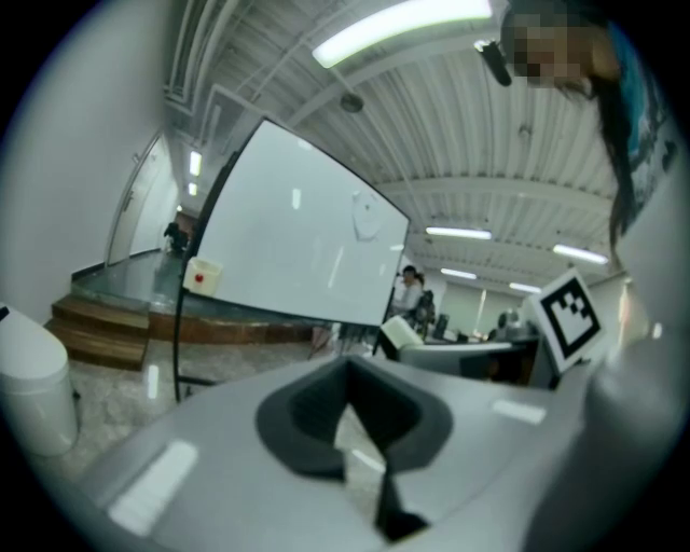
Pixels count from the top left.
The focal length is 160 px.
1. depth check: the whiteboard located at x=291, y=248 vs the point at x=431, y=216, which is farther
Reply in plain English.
That would be the point at x=431, y=216.
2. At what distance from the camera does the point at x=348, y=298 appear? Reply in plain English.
Approximately 0.97 m.
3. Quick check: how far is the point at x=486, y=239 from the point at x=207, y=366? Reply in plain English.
Just about 4.97 m.
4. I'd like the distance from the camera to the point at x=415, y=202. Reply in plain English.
Estimated at 2.68 m.
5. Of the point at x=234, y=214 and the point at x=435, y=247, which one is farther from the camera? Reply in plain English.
The point at x=435, y=247 is deeper.
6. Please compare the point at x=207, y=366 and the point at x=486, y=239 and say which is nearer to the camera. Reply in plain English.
The point at x=207, y=366 sits closer.
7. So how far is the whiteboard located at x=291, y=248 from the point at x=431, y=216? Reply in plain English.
Roughly 3.19 m.
